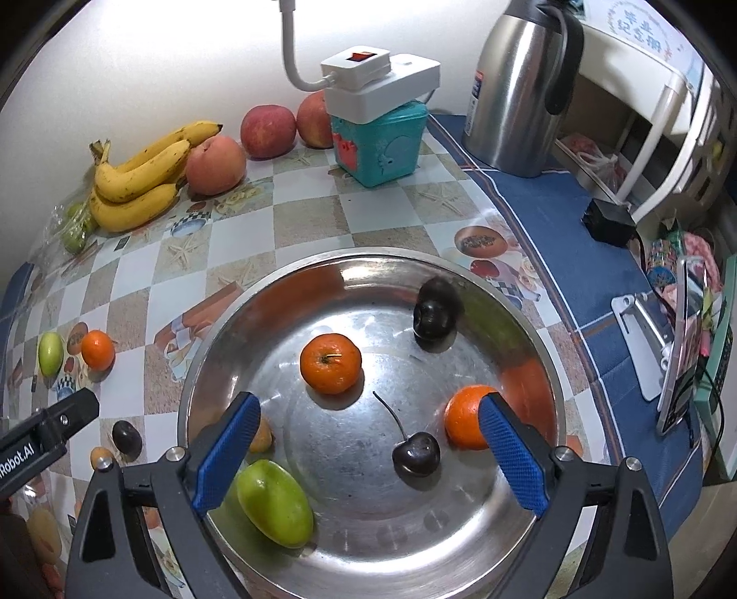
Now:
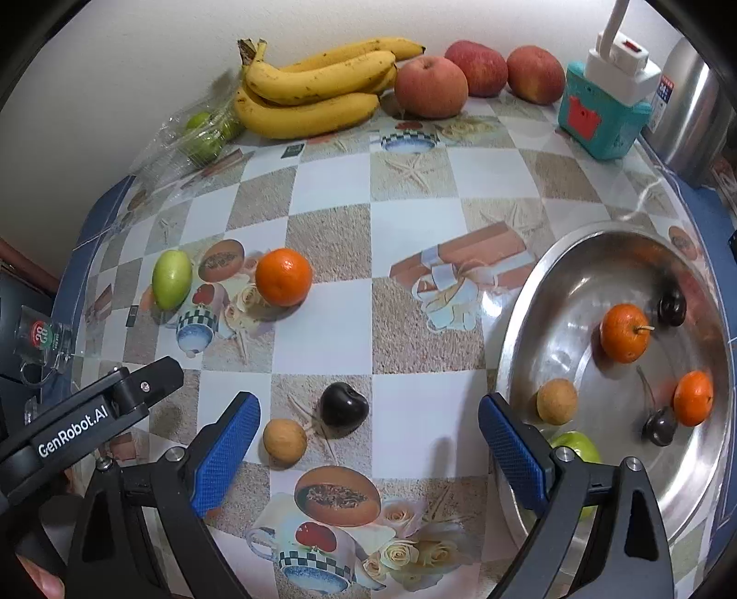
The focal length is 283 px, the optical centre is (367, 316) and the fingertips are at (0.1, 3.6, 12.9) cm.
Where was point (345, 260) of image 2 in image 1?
[133, 333]
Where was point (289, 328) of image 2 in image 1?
[106, 386]
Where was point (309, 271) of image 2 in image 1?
[111, 344]
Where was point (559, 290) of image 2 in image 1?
[257, 333]
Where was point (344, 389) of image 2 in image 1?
[122, 424]
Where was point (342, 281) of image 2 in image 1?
[131, 350]
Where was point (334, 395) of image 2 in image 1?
[117, 429]
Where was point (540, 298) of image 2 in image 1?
[222, 345]
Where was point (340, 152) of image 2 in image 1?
[145, 242]
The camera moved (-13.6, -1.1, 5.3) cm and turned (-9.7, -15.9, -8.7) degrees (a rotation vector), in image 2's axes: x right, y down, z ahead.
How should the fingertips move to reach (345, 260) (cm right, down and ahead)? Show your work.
In image 1: (133, 333)
Lens distortion: too large to triangulate
Depth ≈ 19.0 cm
Right of the camera = (x − centre x) × depth / focal length = (345 − 367) × 19.0 / 283 = -1.5 cm
Down from the camera = (y − centre y) × depth / focal length = (260 − 316) × 19.0 / 283 = -3.8 cm
From the fingertips = (right, down, depth) − fingertips = (-1.5, -3.8, 19.0) − (0.1, 3.6, 12.9) = (-1.6, -7.4, 6.1) cm
Is that point where the fingertips would close? no
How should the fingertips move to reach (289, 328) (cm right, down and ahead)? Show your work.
In image 1: (106, 386)
Lens distortion: too large to triangulate
Depth ≈ 18.3 cm
Right of the camera ≈ -5.2 cm
Down from the camera ≈ 0.8 cm
From the fingertips = (right, down, depth) − fingertips = (-5.2, 0.8, 18.3) − (0.1, 3.6, 12.9) = (-5.3, -2.8, 5.4) cm
Is that point where the fingertips would close? no
